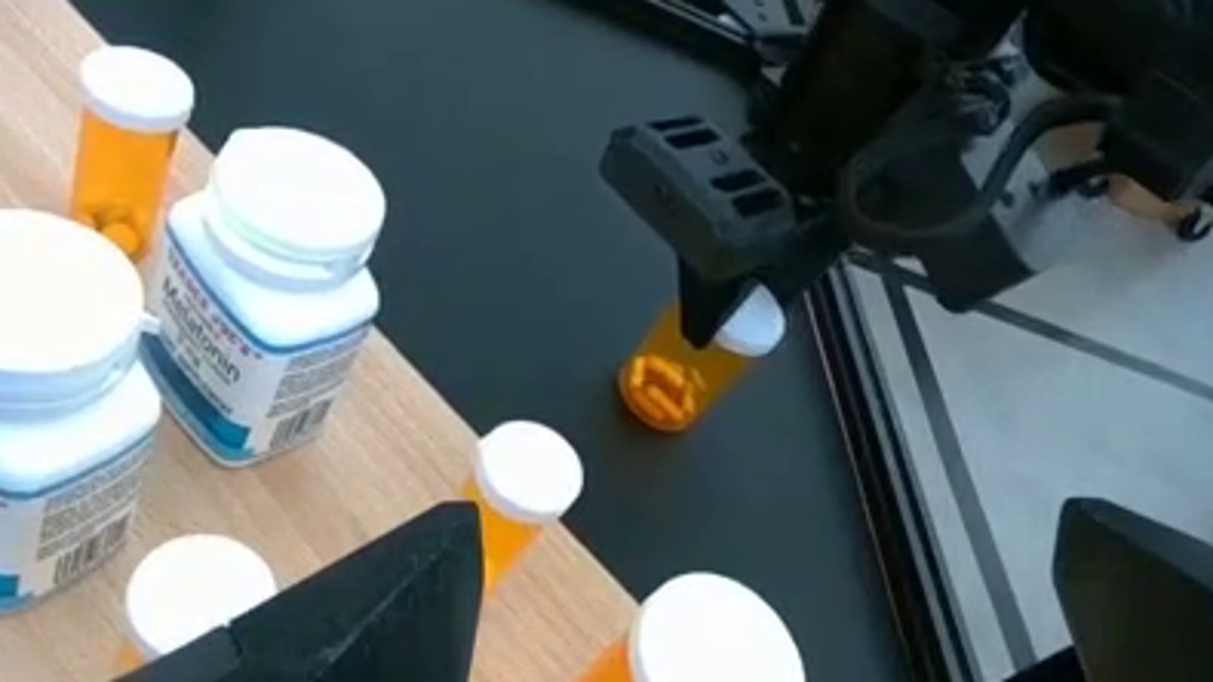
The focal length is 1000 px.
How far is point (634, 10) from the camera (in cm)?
64.6
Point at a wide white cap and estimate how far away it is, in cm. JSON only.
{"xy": [198, 582], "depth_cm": 18.6}
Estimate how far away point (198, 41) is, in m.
0.433
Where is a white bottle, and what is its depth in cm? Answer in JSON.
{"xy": [268, 296], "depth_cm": 23.4}
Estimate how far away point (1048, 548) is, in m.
2.073
